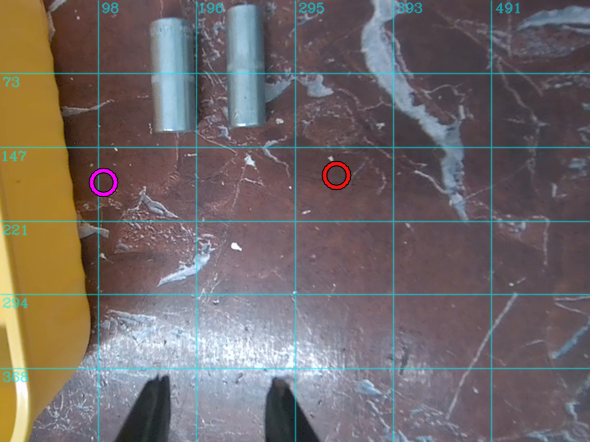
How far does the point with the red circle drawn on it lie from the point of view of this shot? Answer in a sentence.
The point with the red circle drawn on it appears at a camera distance of 0.178 meters.

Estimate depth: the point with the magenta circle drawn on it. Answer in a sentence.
From the viewpoint of this photo, the point with the magenta circle drawn on it is 0.184 meters away.

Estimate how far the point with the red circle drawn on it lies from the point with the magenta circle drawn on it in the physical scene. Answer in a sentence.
Going straight from the point with the magenta circle drawn on it to the point with the red circle drawn on it covers 0.120 meters.

